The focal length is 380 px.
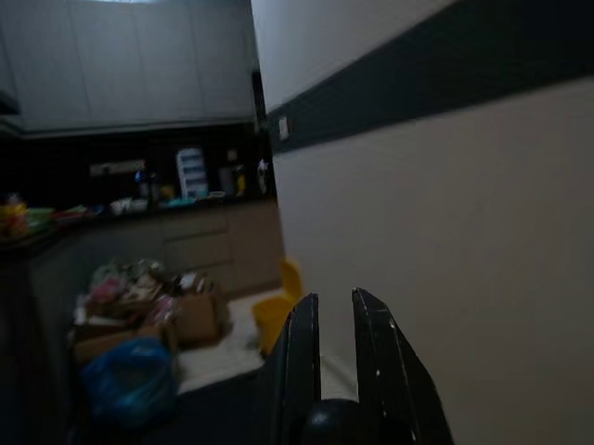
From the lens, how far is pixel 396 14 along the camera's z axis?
89.4 centimetres

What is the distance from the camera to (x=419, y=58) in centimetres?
85.0

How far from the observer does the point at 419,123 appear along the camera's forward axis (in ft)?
2.881

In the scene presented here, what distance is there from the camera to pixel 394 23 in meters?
0.905
